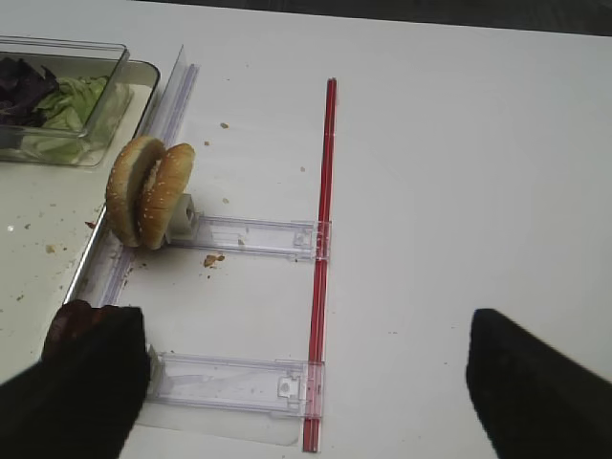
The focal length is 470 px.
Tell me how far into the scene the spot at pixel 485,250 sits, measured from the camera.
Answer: 41.0 cm
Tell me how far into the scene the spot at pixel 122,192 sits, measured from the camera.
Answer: 33.3 cm
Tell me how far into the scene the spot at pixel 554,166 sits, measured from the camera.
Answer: 47.1 cm
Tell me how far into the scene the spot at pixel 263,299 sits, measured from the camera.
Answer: 37.6 cm
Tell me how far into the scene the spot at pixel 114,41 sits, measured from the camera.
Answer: 56.5 cm
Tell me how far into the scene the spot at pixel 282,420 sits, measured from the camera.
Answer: 32.5 cm
